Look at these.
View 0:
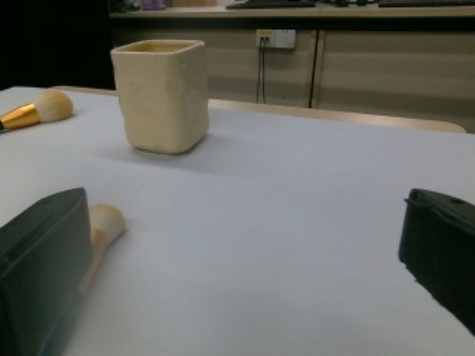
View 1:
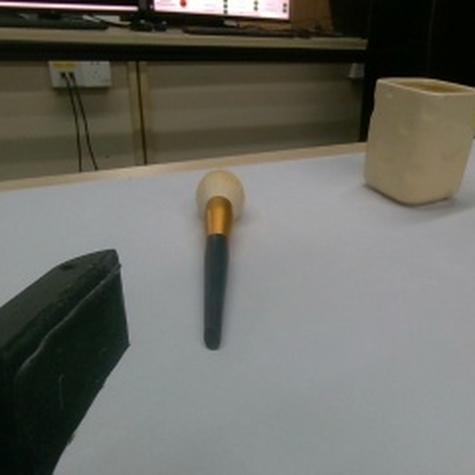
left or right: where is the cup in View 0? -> left
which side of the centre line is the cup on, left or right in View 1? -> right
